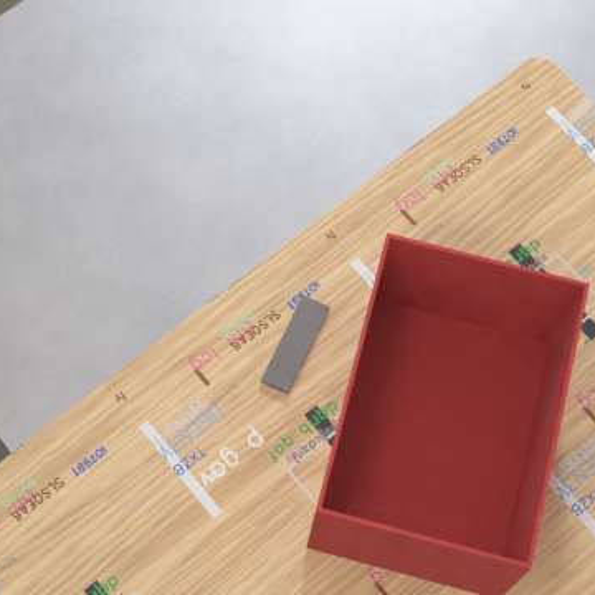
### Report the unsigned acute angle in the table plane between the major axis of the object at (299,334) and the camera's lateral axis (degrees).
65

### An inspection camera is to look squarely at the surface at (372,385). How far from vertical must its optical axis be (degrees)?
0

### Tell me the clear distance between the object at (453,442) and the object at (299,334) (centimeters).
3

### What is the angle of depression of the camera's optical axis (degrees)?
70

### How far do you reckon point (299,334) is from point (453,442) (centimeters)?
14

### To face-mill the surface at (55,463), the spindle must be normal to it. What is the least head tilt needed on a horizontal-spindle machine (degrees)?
90

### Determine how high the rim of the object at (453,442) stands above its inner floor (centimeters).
13

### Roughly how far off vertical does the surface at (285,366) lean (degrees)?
90

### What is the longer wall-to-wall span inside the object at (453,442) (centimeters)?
20

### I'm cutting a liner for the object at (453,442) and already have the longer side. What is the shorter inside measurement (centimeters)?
14

